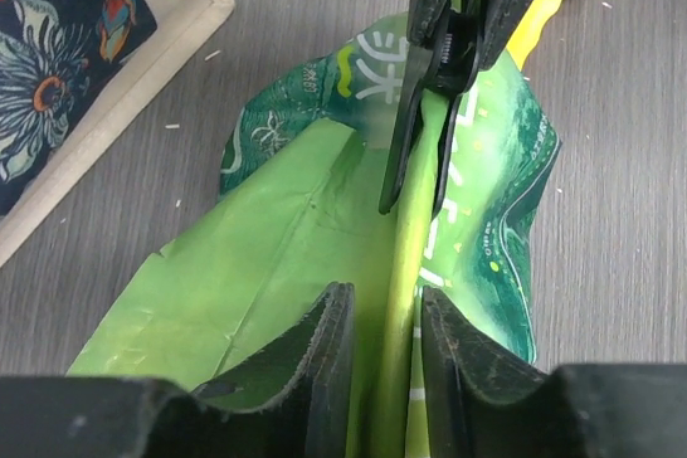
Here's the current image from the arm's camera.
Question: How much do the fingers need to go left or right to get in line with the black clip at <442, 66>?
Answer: 1.7 cm right

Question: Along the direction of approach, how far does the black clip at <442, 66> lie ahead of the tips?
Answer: ~5.5 cm

